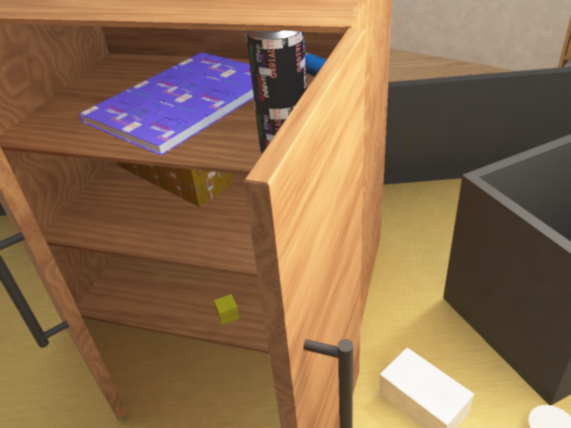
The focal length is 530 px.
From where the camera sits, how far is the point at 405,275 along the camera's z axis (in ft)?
2.708

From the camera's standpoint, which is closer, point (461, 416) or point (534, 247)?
point (534, 247)

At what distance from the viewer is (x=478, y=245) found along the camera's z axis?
0.665 metres

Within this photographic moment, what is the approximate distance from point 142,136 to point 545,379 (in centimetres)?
54.5

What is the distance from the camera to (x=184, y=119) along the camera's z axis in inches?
24.04

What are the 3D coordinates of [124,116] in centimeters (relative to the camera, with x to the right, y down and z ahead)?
(-19.0, -11.5, 62.7)

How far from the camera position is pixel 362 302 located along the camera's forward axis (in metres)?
0.743

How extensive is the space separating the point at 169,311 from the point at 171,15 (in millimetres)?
463

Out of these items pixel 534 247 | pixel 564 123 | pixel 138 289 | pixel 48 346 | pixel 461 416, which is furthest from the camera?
pixel 564 123

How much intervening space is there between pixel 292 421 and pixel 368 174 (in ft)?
1.055

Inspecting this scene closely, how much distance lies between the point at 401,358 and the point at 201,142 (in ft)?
1.174

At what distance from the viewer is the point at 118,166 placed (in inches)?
33.37

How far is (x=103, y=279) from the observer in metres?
0.863

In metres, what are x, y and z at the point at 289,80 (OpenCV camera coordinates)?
(0.004, -0.123, 0.491)

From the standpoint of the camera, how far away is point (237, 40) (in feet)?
2.465

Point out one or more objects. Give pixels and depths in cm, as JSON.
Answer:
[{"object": "box", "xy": [425, 392], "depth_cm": 62.1}, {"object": "can", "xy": [276, 78], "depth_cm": 48.7}, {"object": "cube", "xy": [227, 309], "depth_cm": 75.6}, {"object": "book", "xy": [174, 102], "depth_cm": 64.5}]

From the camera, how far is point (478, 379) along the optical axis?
0.676m

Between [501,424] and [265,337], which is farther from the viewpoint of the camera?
[265,337]
